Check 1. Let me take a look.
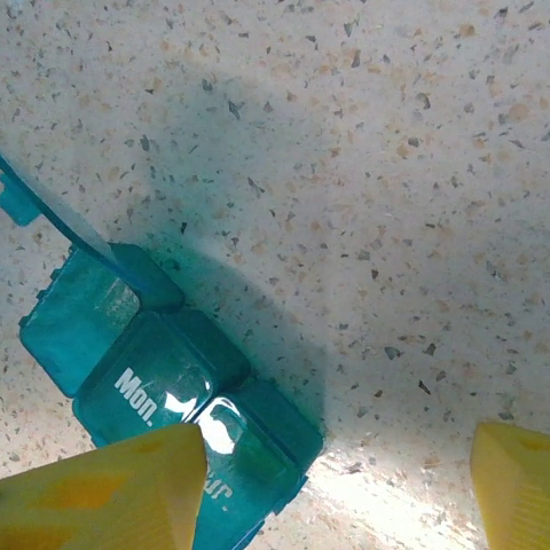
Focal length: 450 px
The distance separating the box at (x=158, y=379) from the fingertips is 2 inches.
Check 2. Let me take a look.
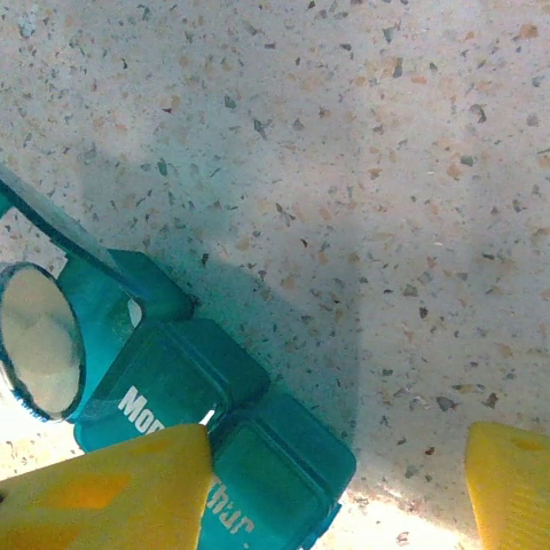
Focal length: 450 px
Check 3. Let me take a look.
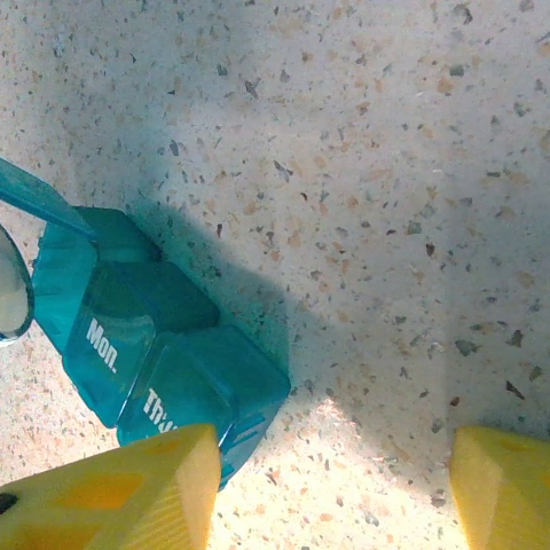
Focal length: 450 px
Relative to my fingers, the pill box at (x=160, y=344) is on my left.
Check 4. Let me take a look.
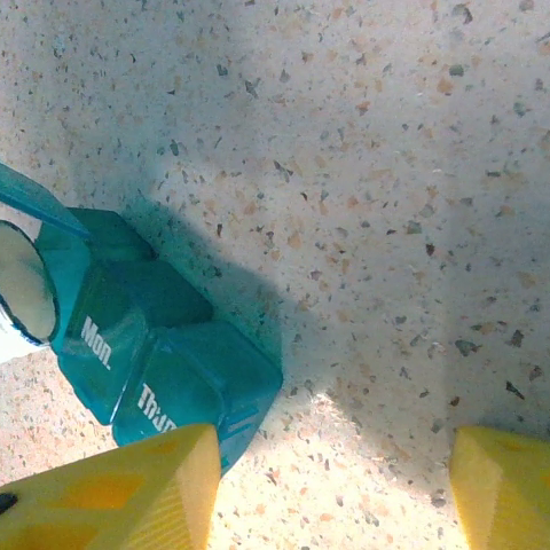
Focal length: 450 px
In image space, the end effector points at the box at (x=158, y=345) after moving up.
